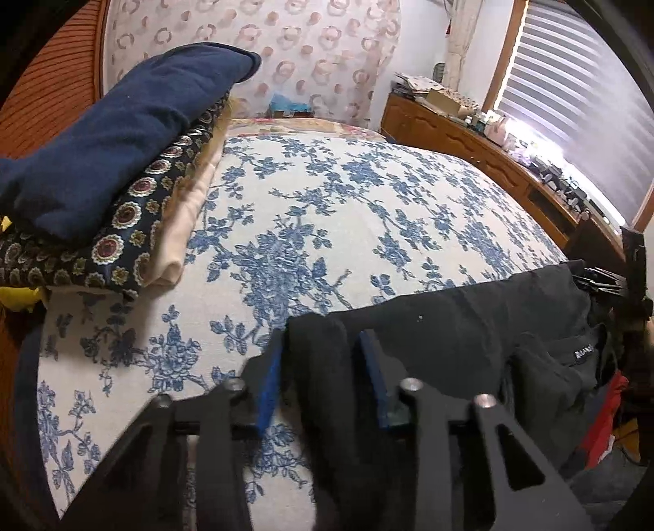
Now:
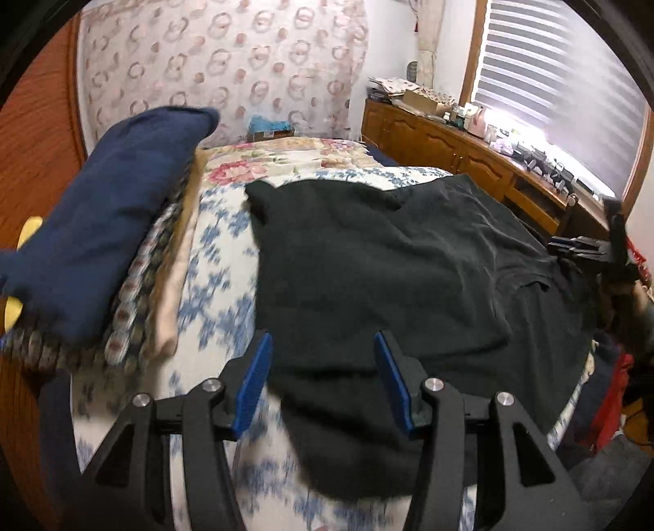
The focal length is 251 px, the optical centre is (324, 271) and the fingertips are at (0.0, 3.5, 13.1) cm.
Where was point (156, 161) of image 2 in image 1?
[196, 79]
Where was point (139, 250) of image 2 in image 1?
[161, 155]
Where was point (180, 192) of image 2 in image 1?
[211, 120]
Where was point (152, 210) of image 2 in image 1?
[184, 121]
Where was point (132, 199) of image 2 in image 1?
[165, 104]
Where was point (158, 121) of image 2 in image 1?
[201, 52]
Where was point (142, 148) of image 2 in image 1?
[182, 68]
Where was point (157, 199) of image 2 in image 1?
[190, 113]
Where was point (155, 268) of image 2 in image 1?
[173, 178]
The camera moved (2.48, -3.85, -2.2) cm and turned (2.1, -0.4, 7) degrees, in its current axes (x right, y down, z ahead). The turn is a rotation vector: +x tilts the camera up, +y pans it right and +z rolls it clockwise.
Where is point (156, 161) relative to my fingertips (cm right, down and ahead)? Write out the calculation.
Match in image 1: (196, 79)
Lens distortion: too large to triangulate
Depth ~ 16.2 cm
Right of the camera ~ -14.2 cm
Down from the camera ~ -9.3 cm
Offset = (right, down, depth) - fingertips = (-14.2, -9.3, 16.2) - (0.0, 3.5, 13.1) = (-14.2, -12.8, 3.1) cm
Between the fingers? no
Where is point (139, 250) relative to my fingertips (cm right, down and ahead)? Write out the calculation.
Match in image 1: (161, 155)
Lens distortion: too large to triangulate
Depth ~ 14.2 cm
Right of the camera ~ -13.0 cm
Down from the camera ~ -1.5 cm
Offset = (right, down, depth) - fingertips = (-13.0, -1.5, 14.2) - (0.0, 3.5, 13.1) = (-13.0, -5.0, 1.1) cm
Between the fingers? no
